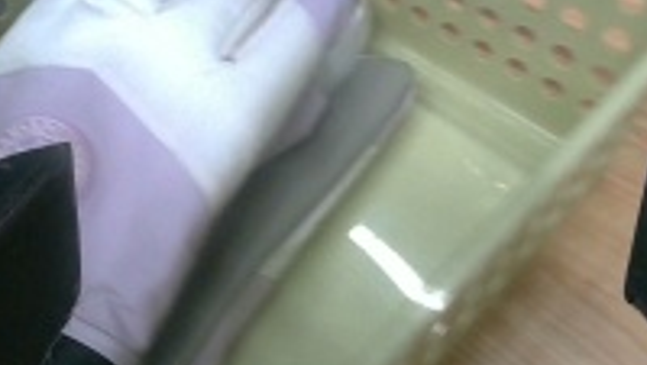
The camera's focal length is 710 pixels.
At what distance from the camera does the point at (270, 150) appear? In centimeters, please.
about 22.3 centimeters
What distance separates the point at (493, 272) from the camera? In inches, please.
about 7.3 inches
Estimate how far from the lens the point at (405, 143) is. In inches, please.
about 10.5 inches
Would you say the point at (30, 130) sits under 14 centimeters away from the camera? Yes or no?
no
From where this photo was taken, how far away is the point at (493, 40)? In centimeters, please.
about 25.6 centimeters
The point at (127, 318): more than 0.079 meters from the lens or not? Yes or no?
yes
